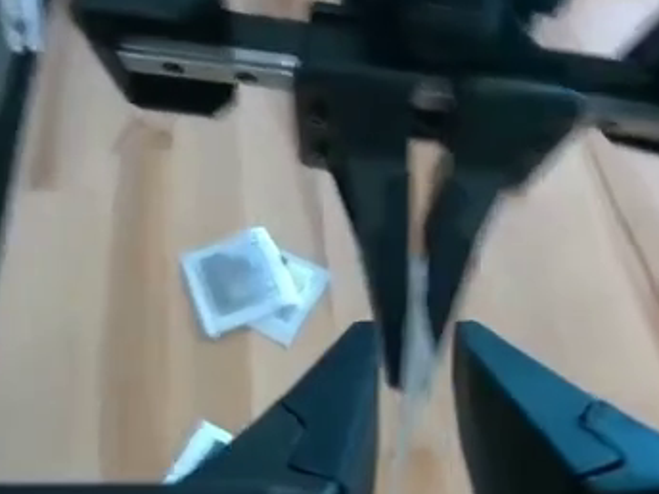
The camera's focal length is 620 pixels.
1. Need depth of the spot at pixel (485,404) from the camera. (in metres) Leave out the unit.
0.085
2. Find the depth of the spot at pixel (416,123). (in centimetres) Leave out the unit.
17.6
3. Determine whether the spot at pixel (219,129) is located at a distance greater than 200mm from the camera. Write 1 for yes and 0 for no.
1
